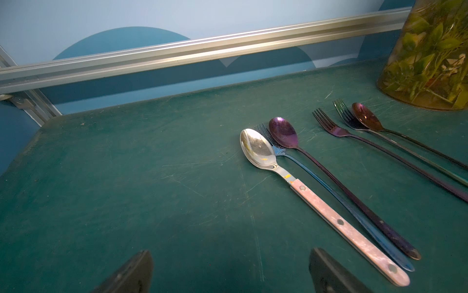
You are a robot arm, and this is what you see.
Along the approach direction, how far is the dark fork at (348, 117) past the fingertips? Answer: 8.0 inches
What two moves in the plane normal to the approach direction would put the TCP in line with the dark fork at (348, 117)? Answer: 7.6 inches to the right / 0.8 inches up
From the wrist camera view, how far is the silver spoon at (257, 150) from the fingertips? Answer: 5.2 inches
